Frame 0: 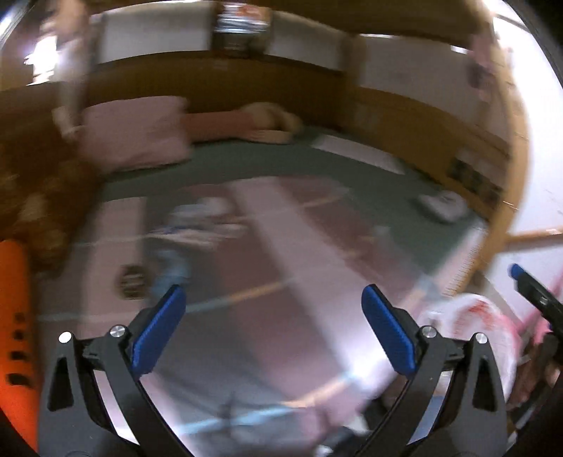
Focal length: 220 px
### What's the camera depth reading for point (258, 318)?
About 32.2 cm

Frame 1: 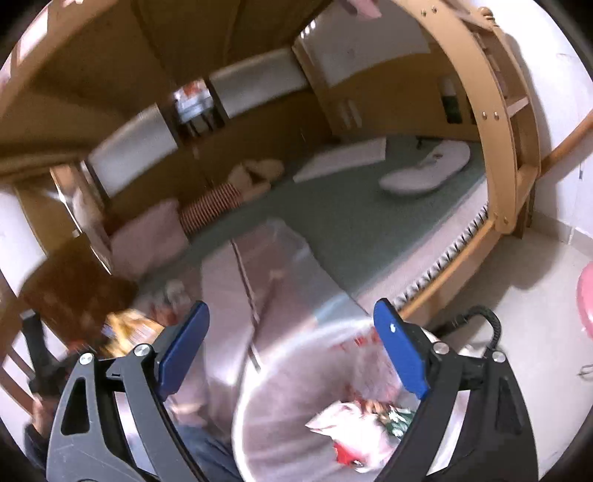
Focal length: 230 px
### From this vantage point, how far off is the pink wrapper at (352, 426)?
About 21.3 cm

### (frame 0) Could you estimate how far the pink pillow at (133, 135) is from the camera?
About 66.4 cm

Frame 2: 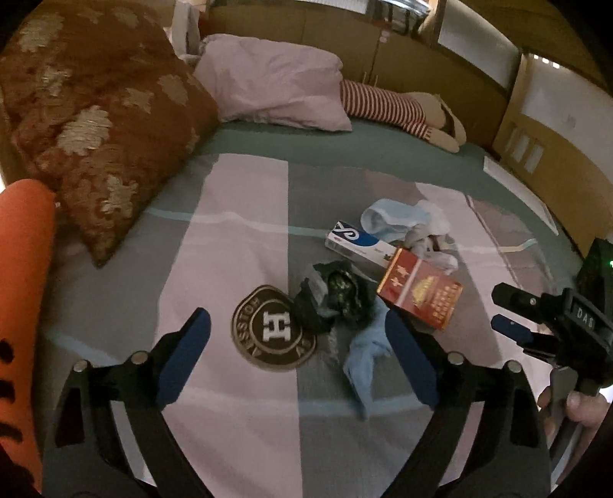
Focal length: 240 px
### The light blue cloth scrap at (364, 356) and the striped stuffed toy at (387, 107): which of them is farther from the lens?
The striped stuffed toy

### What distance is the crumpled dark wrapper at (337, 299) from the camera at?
About 18.4 cm

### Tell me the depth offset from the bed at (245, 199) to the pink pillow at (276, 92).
About 20.7 cm

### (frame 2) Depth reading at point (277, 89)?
About 52.9 cm

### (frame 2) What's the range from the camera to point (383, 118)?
About 76.0 cm

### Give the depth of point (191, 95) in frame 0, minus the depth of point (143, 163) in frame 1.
-28.4 cm

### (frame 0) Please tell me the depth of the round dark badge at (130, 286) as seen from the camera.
About 32.1 cm

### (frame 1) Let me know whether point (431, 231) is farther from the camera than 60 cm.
Nope

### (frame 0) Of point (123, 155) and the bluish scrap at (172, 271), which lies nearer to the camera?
The bluish scrap at (172, 271)

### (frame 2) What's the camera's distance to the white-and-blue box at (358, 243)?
About 26.3 cm

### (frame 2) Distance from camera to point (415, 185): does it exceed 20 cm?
Yep

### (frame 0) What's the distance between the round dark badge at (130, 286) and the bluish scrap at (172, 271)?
About 9.0 cm

